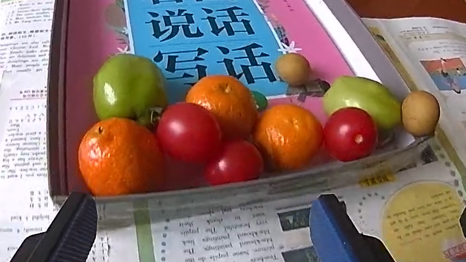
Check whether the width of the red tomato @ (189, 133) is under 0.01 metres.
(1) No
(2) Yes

(1) No

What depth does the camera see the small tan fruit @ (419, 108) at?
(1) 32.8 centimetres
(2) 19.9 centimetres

(2) 19.9 centimetres

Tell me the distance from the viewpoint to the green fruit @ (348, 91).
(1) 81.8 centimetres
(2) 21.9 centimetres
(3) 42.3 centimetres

(2) 21.9 centimetres

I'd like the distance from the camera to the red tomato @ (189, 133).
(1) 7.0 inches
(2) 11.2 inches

(1) 7.0 inches

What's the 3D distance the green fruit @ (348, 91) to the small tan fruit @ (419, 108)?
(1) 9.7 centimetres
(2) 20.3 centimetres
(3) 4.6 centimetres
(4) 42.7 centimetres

(3) 4.6 centimetres

